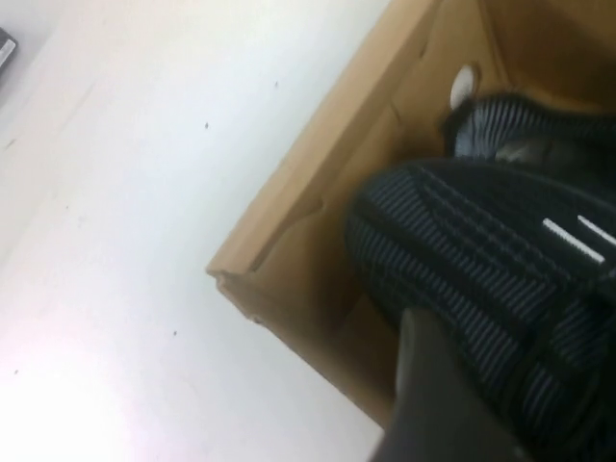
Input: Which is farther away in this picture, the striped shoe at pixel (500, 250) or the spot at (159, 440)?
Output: The spot at (159, 440).
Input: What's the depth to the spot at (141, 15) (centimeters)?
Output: 65.4 centimeters.
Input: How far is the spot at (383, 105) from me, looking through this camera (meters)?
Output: 0.295 meters.
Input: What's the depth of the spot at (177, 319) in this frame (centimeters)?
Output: 44.1 centimeters.
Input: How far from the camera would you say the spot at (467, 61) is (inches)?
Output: 13.1 inches.
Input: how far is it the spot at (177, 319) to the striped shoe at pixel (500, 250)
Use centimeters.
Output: 27.9 centimeters.
